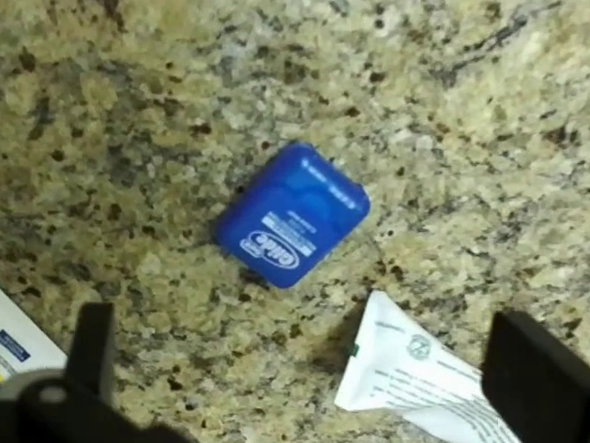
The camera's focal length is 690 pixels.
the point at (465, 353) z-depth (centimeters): 32.8
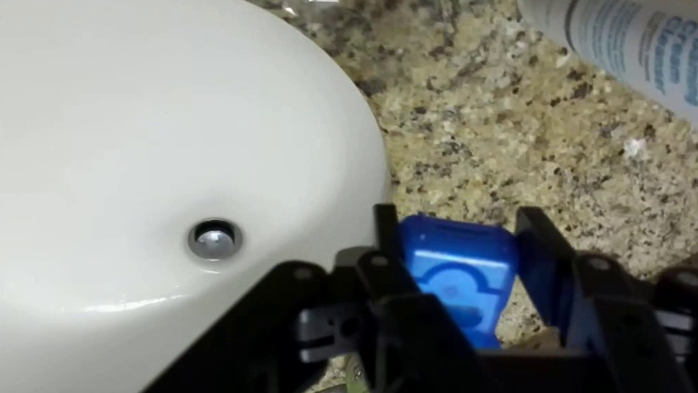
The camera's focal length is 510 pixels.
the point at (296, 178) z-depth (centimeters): 32.5
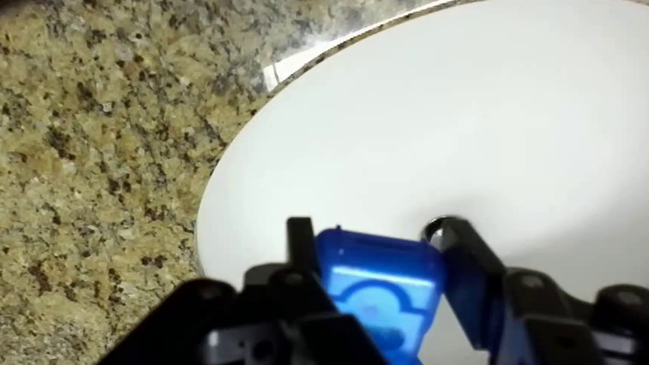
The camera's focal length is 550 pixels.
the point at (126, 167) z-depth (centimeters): 39.1
